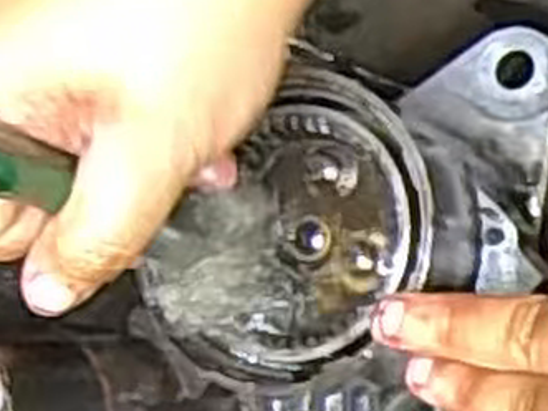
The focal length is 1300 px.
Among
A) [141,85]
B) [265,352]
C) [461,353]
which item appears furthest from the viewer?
[265,352]

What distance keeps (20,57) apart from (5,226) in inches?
1.64

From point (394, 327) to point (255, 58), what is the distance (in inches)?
3.08

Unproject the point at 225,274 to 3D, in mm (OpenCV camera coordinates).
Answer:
(-13, 19, 350)

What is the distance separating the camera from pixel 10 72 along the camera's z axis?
0.922 ft

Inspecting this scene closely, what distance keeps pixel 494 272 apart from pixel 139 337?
100mm

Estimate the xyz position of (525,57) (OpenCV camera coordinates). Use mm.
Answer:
(82, -49, 435)

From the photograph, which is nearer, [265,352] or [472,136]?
[265,352]

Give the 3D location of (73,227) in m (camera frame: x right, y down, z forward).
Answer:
(-0.046, 0.005, 0.293)

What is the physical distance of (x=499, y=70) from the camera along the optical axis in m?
0.440

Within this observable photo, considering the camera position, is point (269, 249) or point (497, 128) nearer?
point (269, 249)

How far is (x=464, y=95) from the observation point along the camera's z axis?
44.4cm

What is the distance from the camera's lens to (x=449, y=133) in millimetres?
438

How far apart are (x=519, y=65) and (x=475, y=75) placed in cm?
1.5

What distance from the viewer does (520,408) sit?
298 millimetres

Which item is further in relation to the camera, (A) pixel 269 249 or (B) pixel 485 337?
(A) pixel 269 249

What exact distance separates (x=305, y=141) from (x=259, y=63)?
7.7 cm

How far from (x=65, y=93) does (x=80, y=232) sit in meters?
0.032

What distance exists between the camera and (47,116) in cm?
28.6

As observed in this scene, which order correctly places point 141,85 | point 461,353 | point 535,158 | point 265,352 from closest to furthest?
point 141,85, point 461,353, point 265,352, point 535,158

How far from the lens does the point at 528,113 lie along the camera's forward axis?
43.2 centimetres

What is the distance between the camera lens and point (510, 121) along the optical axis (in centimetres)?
43.5

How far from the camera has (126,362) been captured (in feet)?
1.175
